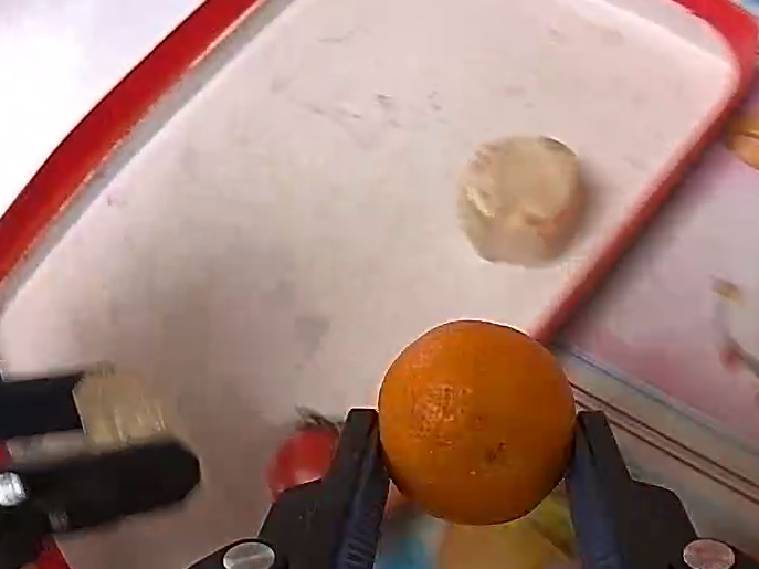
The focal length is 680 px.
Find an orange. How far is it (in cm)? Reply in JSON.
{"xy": [475, 403], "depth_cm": 10.6}
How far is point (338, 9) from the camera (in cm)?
28.8
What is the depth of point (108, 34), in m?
1.82
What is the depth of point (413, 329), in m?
0.21
